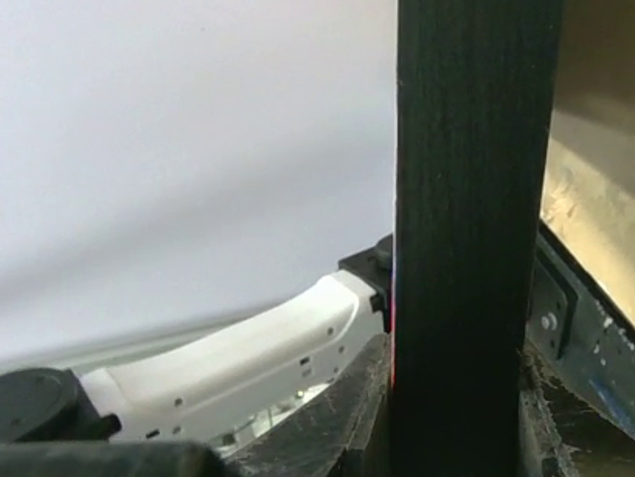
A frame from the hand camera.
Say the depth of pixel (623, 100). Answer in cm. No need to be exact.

roughly 36 centimetres

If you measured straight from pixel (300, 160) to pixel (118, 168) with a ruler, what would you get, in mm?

roughly 192 millimetres

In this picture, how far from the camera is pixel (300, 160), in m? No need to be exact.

roughly 0.81 metres

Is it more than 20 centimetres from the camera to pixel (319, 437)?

no

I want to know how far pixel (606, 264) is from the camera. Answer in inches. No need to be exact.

roughly 16 inches

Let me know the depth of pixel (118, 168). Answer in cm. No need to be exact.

roughly 78 centimetres

